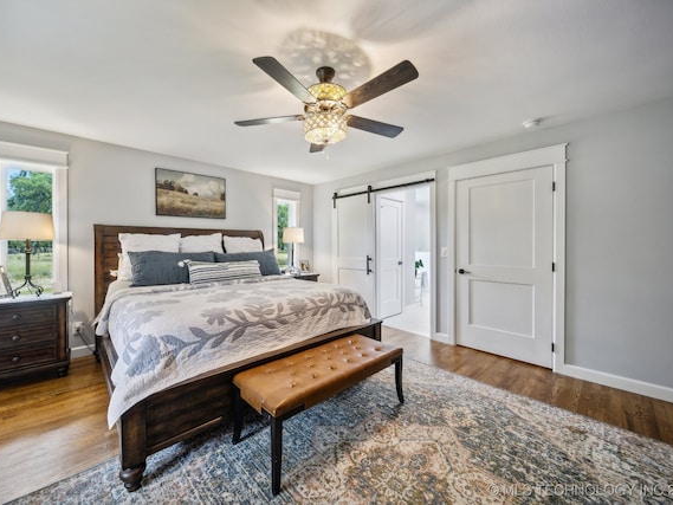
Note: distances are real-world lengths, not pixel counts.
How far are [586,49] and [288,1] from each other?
173 centimetres

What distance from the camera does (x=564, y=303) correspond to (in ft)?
9.07

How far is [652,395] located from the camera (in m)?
2.36

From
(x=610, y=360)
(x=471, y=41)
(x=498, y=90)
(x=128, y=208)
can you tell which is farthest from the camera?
(x=128, y=208)

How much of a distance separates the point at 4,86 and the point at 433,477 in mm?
3818

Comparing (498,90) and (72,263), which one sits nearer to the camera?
(498,90)

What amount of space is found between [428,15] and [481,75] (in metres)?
0.74

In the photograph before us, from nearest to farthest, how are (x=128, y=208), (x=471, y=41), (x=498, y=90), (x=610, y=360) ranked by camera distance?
(x=471, y=41) < (x=498, y=90) < (x=610, y=360) < (x=128, y=208)

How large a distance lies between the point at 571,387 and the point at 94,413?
12.6 feet

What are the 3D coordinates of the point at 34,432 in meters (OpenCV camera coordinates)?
(-1.96, 1.16, 1.70)

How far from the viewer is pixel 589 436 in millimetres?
1831

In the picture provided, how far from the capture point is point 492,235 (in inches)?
126

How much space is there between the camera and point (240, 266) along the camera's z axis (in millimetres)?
2937

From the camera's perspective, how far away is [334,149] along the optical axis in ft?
11.1

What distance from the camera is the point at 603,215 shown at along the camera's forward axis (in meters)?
2.57

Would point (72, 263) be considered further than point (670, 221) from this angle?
Yes

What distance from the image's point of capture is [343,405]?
82.7 inches

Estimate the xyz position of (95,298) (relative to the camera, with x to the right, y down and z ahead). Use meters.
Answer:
(-2.68, 0.51, 2.93)

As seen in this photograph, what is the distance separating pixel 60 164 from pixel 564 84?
453cm

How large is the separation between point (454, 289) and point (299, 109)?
8.76 ft

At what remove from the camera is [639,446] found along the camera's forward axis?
5.76 ft

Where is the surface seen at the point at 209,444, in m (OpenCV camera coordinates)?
(-0.78, 1.16, 1.64)

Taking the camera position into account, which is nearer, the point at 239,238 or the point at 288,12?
the point at 288,12
